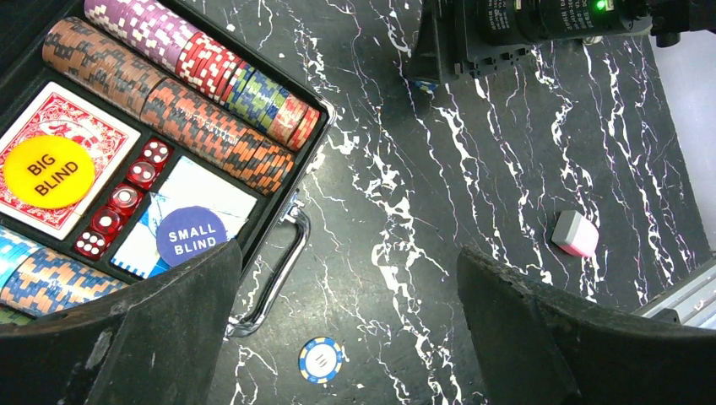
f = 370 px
how far sideways is the case handle from the tool tip
Roughly is fine.
=> Left by 0.08 meters
Right or left: which way to slide the gripper toward the blue-white chip located at x=322, y=352?
=> Left
Tool tip moves 0.055 meters along its heading. Still short of the case handle afterwards?
=> No
What advance is still needed to bring the fingertips level with the blue-white chip located at x=322, y=352? Roughly is fine.
=> ~0.03 meters
